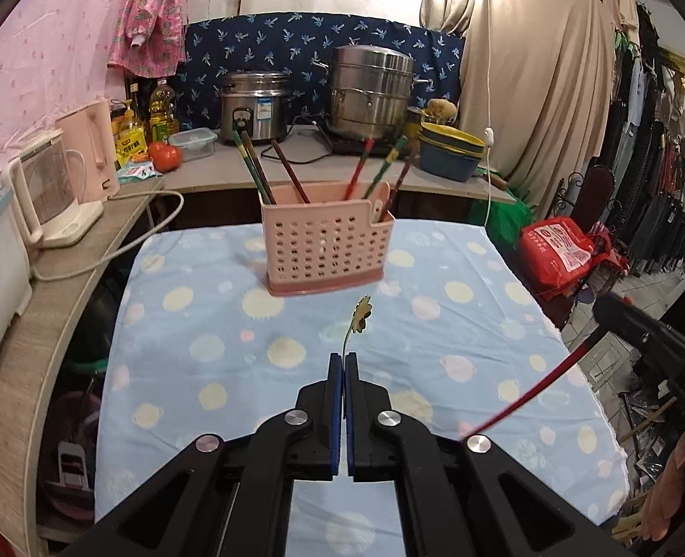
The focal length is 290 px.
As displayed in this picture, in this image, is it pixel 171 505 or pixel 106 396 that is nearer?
pixel 171 505

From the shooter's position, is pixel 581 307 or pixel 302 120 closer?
pixel 302 120

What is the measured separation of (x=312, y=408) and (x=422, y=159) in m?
0.900

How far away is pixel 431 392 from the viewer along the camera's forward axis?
315 mm

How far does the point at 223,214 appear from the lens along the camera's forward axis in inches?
31.28

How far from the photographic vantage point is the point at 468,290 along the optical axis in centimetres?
46.2

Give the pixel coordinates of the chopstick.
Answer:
(537, 389)

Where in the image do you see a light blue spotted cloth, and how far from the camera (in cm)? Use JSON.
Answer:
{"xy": [231, 338], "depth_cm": 34.9}

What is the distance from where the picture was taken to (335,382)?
9.8 cm

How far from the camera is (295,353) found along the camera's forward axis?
1.124 ft

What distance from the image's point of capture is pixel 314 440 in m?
0.071

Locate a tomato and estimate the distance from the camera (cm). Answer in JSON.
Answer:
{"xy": [165, 156], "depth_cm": 64.7}

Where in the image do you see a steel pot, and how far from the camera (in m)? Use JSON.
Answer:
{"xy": [372, 92], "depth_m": 0.723}

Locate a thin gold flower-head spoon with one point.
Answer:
[360,315]

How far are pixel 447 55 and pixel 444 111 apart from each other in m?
0.347

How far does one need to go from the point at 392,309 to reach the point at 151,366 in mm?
344

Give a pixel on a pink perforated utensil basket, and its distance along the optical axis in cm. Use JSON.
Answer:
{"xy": [325, 248], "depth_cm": 38.4}

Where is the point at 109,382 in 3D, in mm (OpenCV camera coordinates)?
(-309, 134, 269)

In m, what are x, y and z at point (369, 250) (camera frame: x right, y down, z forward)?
(0.040, -0.041, 0.422)

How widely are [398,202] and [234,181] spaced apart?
518 mm

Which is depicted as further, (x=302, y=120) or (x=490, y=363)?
(x=302, y=120)

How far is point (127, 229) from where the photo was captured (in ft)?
1.411

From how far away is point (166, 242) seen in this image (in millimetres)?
485
